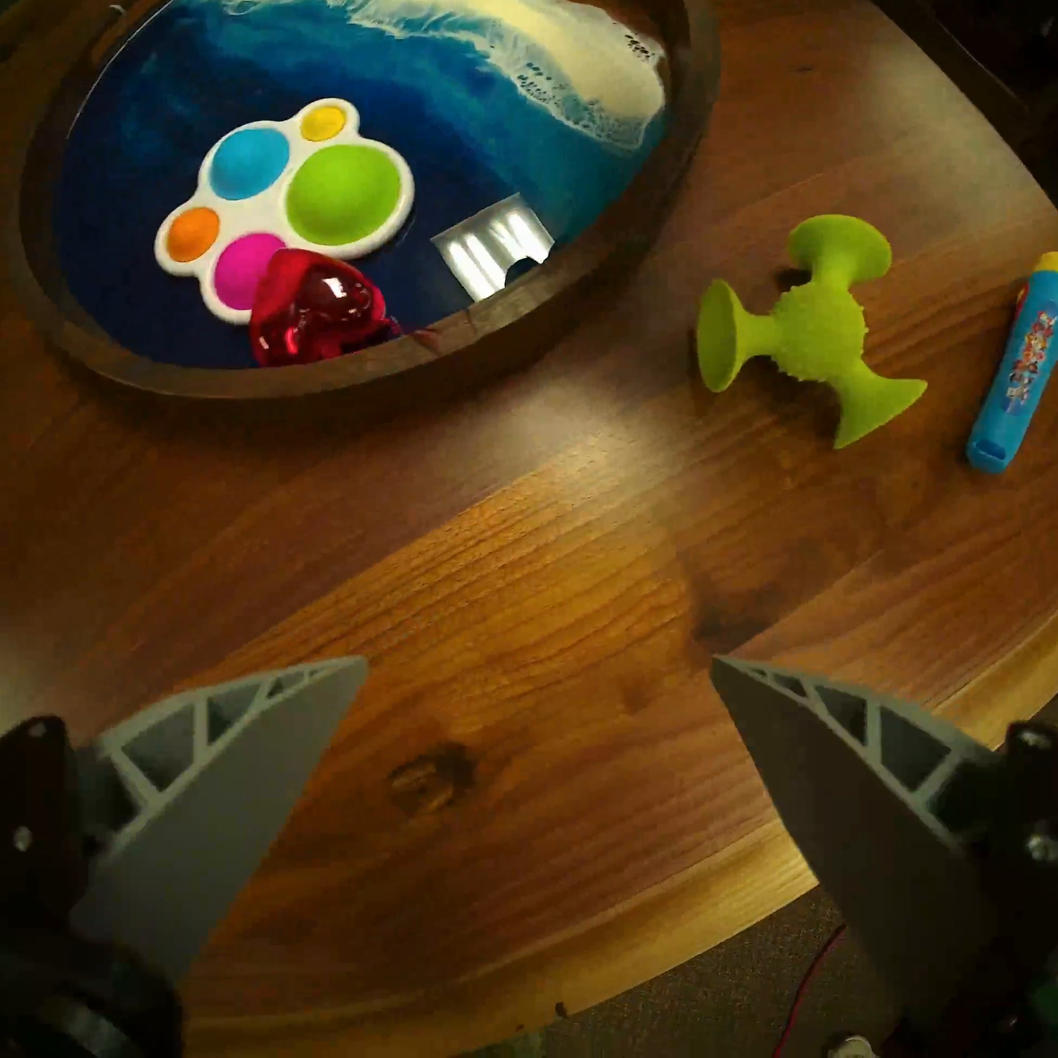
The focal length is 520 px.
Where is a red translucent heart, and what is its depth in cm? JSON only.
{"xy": [318, 309], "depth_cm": 22.3}
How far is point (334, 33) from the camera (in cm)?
27.0
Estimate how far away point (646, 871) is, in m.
0.240
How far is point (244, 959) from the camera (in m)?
0.233
